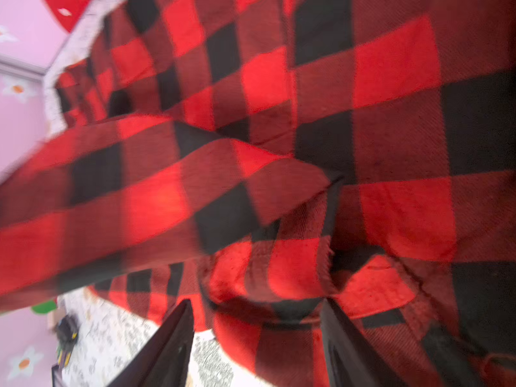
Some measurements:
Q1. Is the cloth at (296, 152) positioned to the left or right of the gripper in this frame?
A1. Right, I think.

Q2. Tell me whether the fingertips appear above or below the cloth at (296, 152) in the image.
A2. The fingertips appear below the cloth at (296, 152) in the image.

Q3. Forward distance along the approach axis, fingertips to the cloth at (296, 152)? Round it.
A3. 3in.

